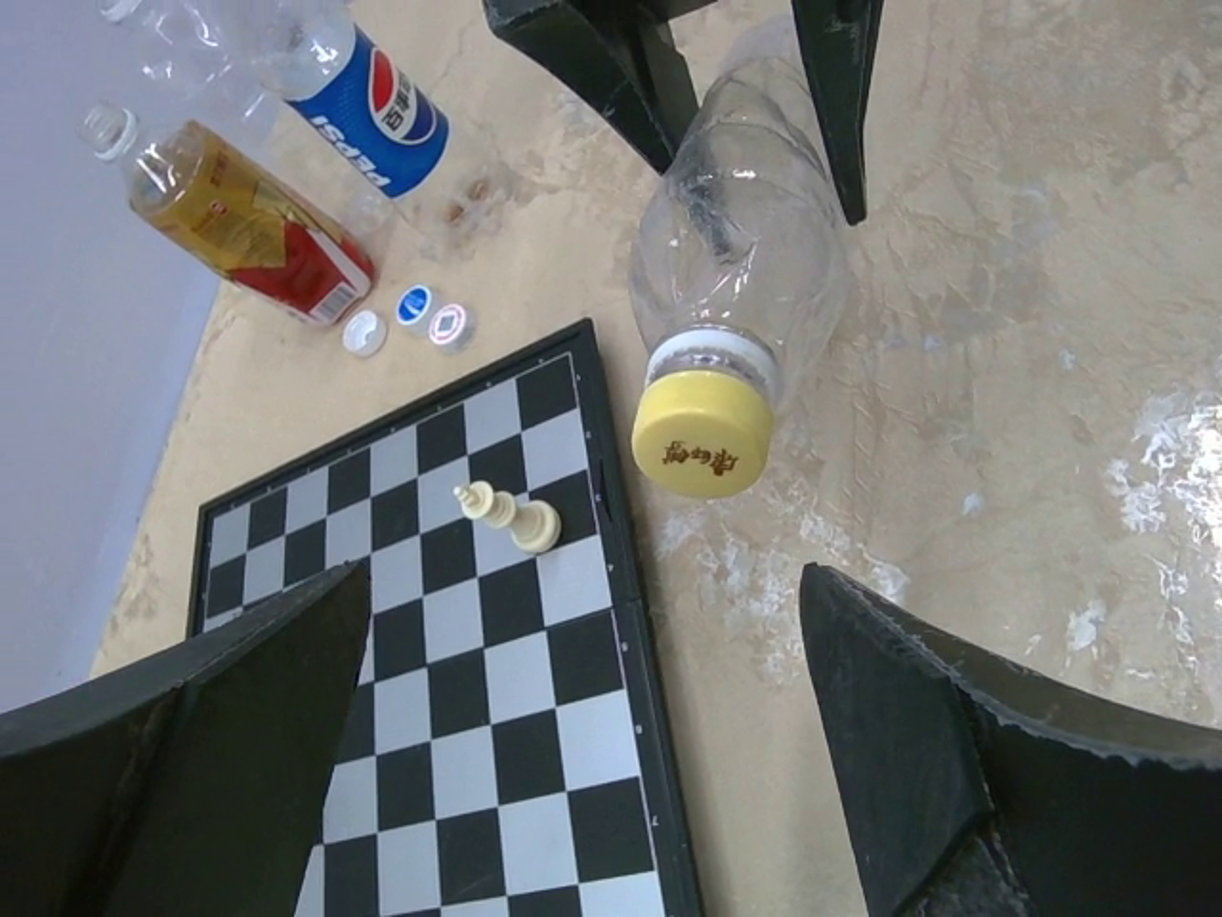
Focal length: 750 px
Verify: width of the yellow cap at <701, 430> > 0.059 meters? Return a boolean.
false
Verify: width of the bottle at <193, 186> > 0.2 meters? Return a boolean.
false
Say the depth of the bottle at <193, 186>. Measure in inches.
16.9 inches
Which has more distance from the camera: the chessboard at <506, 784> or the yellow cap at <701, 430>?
the chessboard
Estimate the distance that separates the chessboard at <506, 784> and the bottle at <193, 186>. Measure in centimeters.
37.7 centimeters
